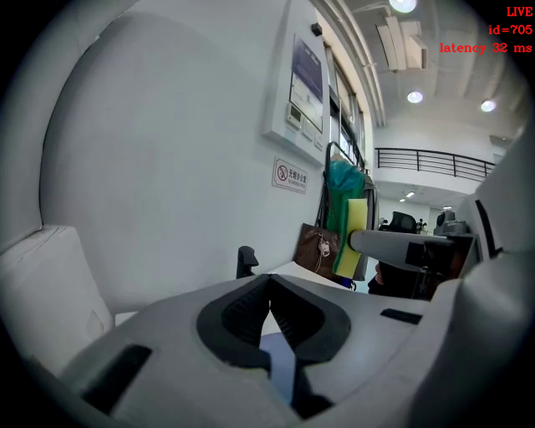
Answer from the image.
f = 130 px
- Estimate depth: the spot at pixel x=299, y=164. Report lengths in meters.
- 0.589 m
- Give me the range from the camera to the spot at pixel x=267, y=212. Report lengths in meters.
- 0.488 m
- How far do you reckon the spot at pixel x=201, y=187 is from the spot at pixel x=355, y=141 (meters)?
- 3.301 m
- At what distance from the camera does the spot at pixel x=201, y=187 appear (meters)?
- 0.308 m
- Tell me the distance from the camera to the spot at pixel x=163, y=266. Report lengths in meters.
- 0.258 m
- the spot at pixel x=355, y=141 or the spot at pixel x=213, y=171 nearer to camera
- the spot at pixel x=213, y=171
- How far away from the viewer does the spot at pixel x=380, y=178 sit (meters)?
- 3.815 m
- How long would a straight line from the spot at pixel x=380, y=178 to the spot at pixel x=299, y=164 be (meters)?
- 5.331 m
